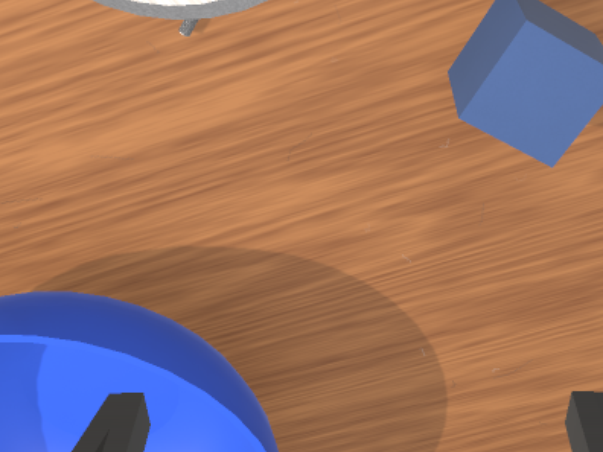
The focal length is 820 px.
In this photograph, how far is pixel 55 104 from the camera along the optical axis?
0.282 meters

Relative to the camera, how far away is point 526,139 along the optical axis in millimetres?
241

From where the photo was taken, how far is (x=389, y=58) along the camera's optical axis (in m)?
0.266

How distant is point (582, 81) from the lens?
0.229 m

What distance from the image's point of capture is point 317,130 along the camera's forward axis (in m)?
0.282

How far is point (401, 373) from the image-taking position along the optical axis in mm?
343

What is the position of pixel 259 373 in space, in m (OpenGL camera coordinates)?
(-0.017, -0.062, -0.347)

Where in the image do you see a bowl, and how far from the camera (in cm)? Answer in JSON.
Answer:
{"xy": [32, 410], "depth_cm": 35.9}

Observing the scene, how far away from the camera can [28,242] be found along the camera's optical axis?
315 mm

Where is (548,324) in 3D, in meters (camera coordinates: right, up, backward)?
(0.100, -0.040, -0.324)

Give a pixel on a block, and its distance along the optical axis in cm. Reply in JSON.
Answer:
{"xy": [532, 76], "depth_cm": 23.0}

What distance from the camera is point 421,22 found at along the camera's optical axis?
10.16 inches
